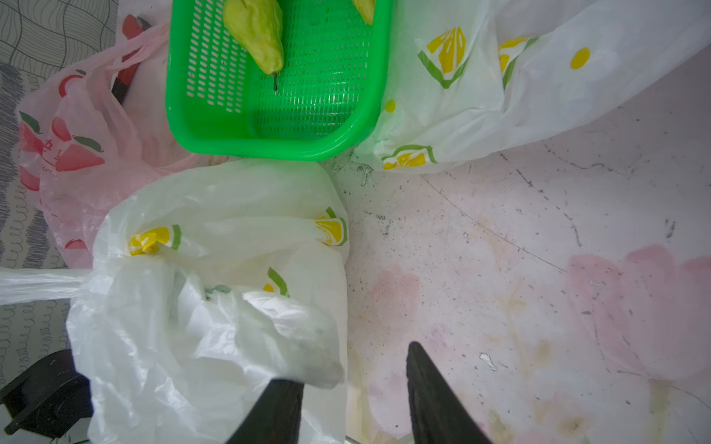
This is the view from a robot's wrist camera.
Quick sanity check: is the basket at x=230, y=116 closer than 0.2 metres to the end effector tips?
No.
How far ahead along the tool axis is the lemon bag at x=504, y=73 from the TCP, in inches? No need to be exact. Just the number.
6
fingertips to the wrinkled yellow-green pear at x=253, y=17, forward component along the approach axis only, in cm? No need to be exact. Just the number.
29
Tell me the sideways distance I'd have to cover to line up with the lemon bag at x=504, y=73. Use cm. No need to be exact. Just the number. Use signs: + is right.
12
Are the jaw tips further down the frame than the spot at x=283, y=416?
No.
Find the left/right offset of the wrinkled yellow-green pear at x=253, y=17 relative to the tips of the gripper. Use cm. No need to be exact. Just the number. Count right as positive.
-12
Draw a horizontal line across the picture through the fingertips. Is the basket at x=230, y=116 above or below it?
Above.
